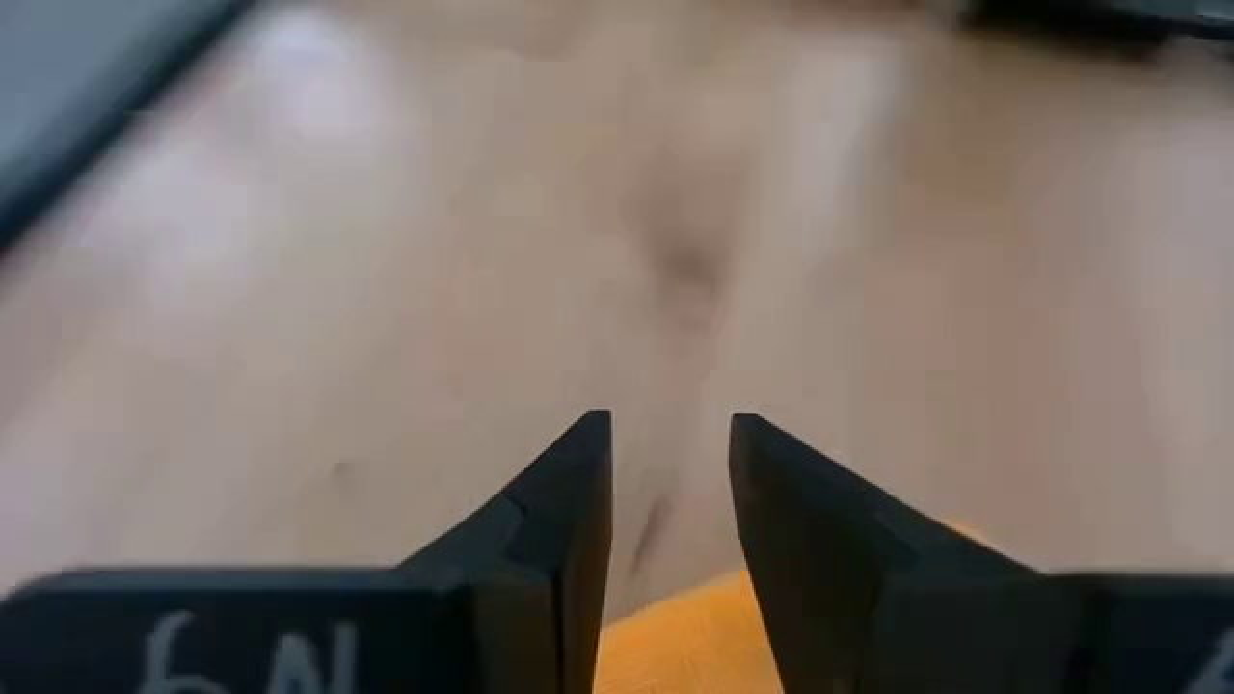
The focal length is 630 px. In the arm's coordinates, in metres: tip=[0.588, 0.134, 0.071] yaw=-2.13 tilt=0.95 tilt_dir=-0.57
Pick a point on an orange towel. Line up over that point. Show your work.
Orange towel: at (673, 637)
Going straight down, the gripper lands at: (652, 557)
Error right in the picture ≈ 0.004 m
Error up in the picture ≈ -0.021 m
Picture right, in the arm's axes = (cos(yaw), sin(yaw)) = (cos(-2.13), sin(-2.13)) = (-0.531, -0.848)
Picture up, in the arm's axes = (-sin(yaw), cos(yaw)) = (0.848, -0.531)
Move = error right × picture right + error up × picture up = 0.004 × (-0.531, -0.848) + (-0.021) × (0.848, -0.531) = (-0.020, 0.008) m
New position = tip + move = (0.588, 0.134) + (-0.020, 0.008) = (0.568, 0.142) m
Length of the move = √((-0.020)² + 0.008²) = 0.022 m
Lined up to begin with (within 0.02 m)? 0.022 ≥ 0.02, so no
